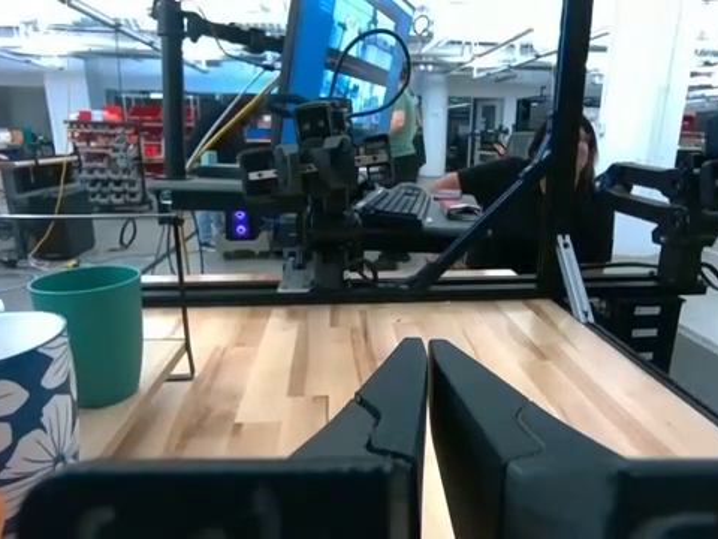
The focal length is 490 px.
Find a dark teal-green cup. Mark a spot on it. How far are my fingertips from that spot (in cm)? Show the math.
Where the fingertips would meet: at (427, 358), depth ≈ 11.0 cm
Dark teal-green cup: at (94, 294), depth ≈ 36.5 cm
Forward = object depth - fingertip depth = 36.5 - 11.0 = 25.5 cm
Right of the fingertips ≈ -22.8 cm
Down from the fingertips ≈ -0.4 cm
Distance = sqrt(forward^2 + right^2 + down^2) = sqrt(25.5^2 + (-22.8)^2 + (-0.4)^2) = 34.2 cm
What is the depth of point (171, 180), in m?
1.100
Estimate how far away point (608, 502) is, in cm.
3.7
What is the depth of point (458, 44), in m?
4.194
